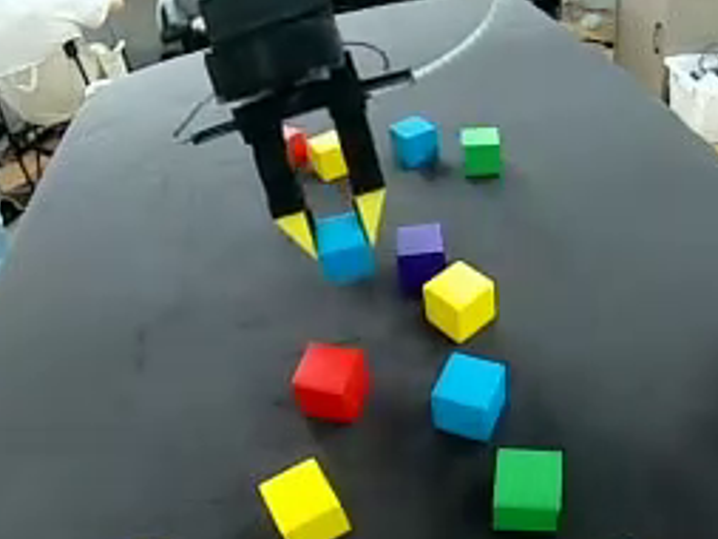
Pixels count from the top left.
is the blue cube at 472,384 over 3 in wide
No.
